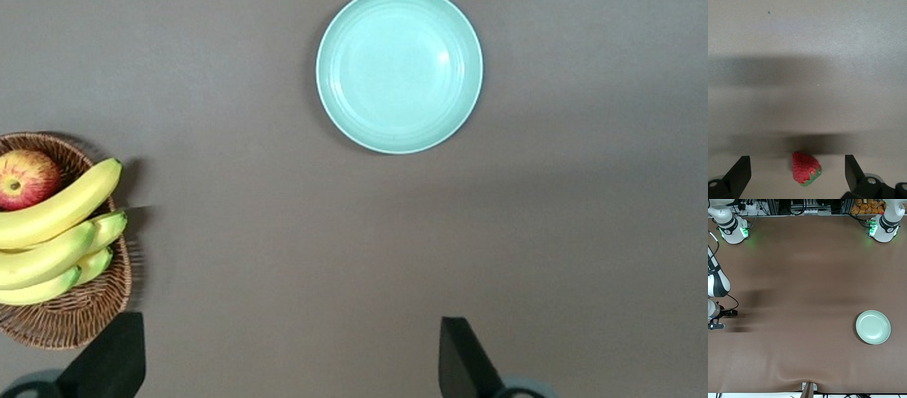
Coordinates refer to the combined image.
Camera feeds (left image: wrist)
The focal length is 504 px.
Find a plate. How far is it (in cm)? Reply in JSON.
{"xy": [401, 69], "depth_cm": 61.7}
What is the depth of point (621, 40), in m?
0.619
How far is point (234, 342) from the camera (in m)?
0.667
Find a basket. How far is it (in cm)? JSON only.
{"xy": [63, 319], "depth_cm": 65.0}
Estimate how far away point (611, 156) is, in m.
0.636
